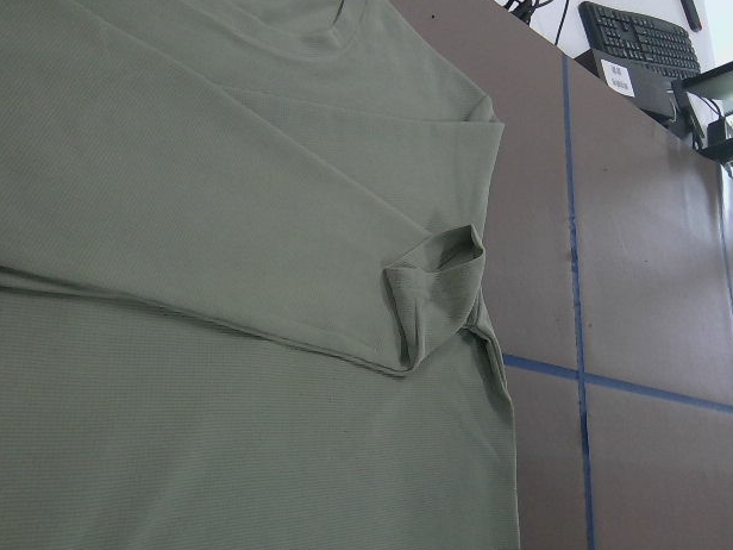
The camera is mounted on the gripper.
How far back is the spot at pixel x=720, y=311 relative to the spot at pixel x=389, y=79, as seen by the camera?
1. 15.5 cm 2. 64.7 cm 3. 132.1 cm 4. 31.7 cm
4
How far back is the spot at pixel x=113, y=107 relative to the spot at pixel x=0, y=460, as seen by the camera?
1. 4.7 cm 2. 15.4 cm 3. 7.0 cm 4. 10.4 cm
3
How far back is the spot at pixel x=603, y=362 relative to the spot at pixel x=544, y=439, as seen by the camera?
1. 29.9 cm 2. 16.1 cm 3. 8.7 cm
3
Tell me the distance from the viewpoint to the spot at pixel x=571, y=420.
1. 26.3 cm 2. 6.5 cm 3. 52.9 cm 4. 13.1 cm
3
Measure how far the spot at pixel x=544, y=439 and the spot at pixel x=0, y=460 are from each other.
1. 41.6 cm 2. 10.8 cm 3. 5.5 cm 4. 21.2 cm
1
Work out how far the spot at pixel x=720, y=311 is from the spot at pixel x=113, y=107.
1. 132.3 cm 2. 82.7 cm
2
